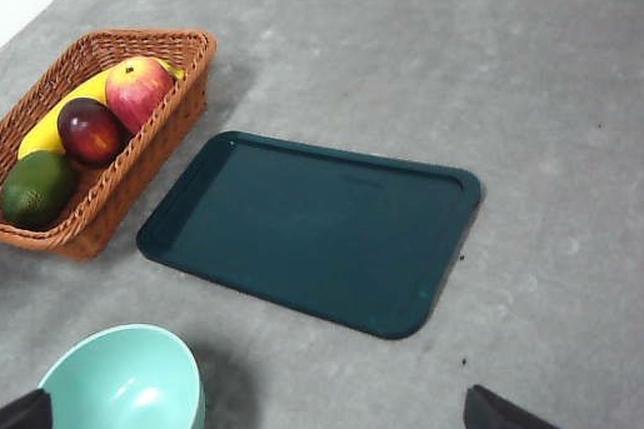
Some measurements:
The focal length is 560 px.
### After a pan to centre the bowl at pixel (124, 389) that goes twice as far as needed, on which side of centre does the bowl at pixel (124, 389) end up, left or right?
right

### If you stood opposite the camera facing the lens, which side is the bowl at pixel (124, 389) on, right or left?
right

